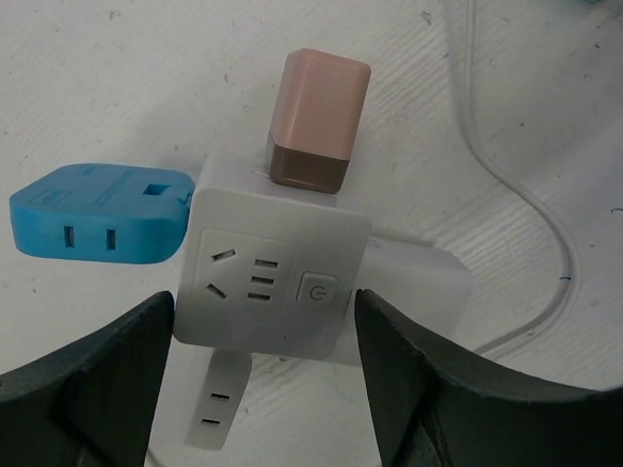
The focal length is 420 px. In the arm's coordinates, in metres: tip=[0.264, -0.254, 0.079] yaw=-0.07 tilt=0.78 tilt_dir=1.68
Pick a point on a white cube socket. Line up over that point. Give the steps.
White cube socket: pixel (273, 251)
Spot straight below the gripper: (265, 295)
Error right in the image ≈ 0.005 m
Error up in the image ≈ 0.017 m
Image right, in the arm's axes = (cos(yaw), sin(yaw)) = (cos(-0.07), sin(-0.07)) = (0.998, -0.070)
Image up, in the arm's axes = (-sin(yaw), cos(yaw)) = (0.070, 0.998)
Move = error right × image right + error up × image up = 0.005 × (0.998, -0.070) + 0.017 × (0.070, 0.998) = (0.006, 0.017) m
New position = tip + move = (0.264, -0.254) + (0.006, 0.017) = (0.270, -0.237) m
Length of the move = √(0.006² + 0.017²) = 0.018 m
Lined up before the move (within 0.02 m)? 0.018 < 0.02, so yes
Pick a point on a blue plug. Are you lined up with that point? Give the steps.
Blue plug: pixel (88, 212)
Spot straight below the gripper: (265, 295)
Error right in the image ≈ -0.052 m
Error up in the image ≈ 0.030 m
Image right, in the arm's axes = (cos(yaw), sin(yaw)) = (cos(-0.07), sin(-0.07)) = (0.998, -0.070)
Image up, in the arm's axes = (-sin(yaw), cos(yaw)) = (0.070, 0.998)
Move = error right × image right + error up × image up = -0.052 × (0.998, -0.070) + 0.030 × (0.070, 0.998) = (-0.050, 0.034) m
New position = tip + move = (0.264, -0.254) + (-0.050, 0.034) = (0.214, -0.220) m
Length of the move = √((-0.050)² + 0.034²) = 0.060 m
Lined up (within 0.02 m)? 0.060 ≥ 0.02, so no
